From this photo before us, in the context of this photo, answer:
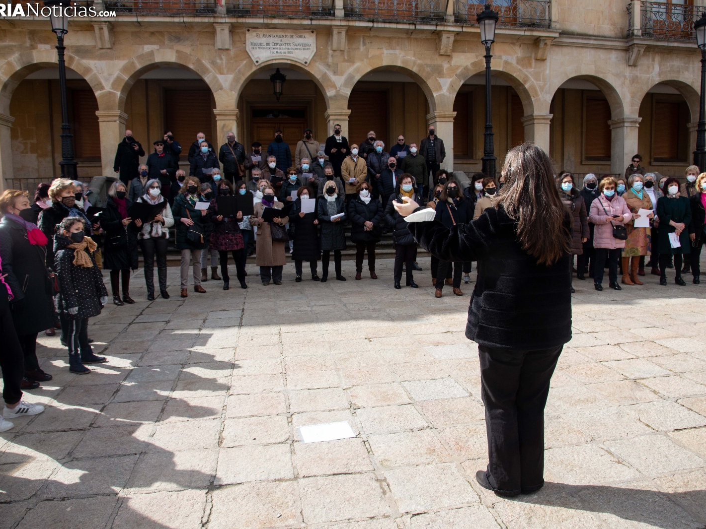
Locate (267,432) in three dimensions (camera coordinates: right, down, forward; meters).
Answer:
(-0.60, 1.18, 3.97)

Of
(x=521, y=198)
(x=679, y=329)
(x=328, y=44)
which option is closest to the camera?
(x=521, y=198)

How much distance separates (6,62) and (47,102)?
2.96 metres

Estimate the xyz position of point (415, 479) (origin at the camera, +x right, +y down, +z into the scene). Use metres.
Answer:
(0.36, 1.25, 3.26)

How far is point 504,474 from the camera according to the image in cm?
301

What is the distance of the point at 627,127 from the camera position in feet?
56.8

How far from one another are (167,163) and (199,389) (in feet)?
30.6

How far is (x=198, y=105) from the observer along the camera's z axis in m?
18.0

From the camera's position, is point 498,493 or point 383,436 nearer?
point 498,493

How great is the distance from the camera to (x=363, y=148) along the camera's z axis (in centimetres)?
1397

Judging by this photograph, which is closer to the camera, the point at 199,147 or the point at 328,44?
the point at 199,147

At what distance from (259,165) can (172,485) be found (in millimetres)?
10834

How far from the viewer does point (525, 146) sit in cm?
294

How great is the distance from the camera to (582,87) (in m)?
19.0

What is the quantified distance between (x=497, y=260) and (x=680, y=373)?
321cm

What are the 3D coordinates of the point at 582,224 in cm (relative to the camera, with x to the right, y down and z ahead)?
(379, -66, 928)

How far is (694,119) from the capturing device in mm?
17932

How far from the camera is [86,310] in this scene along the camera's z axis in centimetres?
554

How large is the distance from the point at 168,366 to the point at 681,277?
8969 mm

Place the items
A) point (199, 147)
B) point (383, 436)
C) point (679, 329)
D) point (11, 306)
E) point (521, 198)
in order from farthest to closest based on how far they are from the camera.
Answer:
1. point (199, 147)
2. point (679, 329)
3. point (11, 306)
4. point (383, 436)
5. point (521, 198)

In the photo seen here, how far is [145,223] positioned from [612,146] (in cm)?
1477

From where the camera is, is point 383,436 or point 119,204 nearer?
point 383,436

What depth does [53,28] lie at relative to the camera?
36.4 feet
